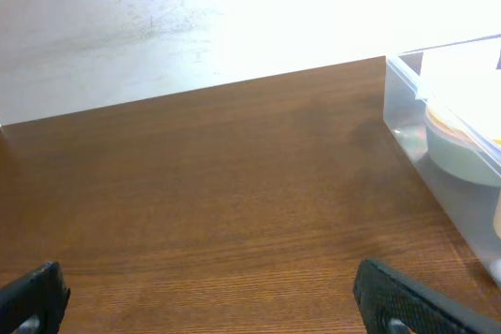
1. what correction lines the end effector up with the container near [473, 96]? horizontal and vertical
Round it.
26cm right and 0cm up
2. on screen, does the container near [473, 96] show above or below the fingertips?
above
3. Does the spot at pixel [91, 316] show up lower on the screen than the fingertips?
yes
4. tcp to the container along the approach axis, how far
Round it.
approximately 23cm
